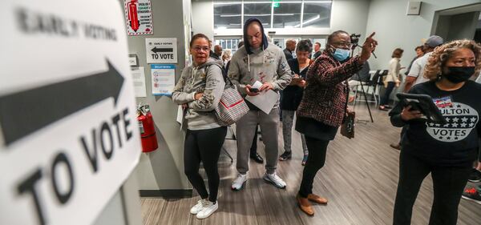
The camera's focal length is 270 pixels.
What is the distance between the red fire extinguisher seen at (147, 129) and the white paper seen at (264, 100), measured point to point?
Approximately 0.99 m
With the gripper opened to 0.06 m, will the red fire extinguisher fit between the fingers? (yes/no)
No
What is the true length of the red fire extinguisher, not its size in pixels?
Approximately 0.37 m
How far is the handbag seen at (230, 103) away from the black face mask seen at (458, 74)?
Approximately 1.40 m
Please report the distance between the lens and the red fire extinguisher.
Approximately 2.11 m
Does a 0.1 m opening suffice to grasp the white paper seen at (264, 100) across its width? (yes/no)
No
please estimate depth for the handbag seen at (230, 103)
Approximately 1.96 m
